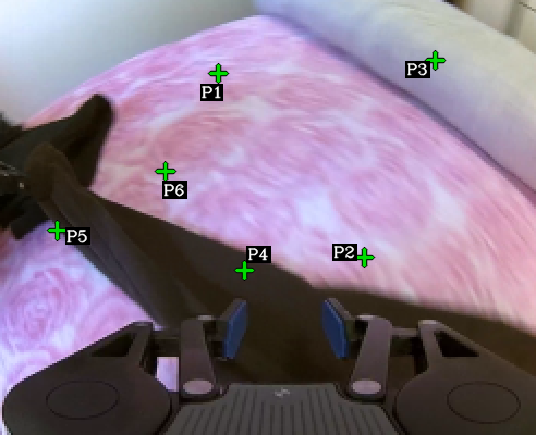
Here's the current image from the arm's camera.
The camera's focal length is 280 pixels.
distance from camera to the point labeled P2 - 24.8 cm
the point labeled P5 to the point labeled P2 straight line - 33.8 cm
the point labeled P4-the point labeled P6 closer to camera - The point labeled P4
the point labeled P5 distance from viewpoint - 27.1 cm
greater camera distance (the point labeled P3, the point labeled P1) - The point labeled P1
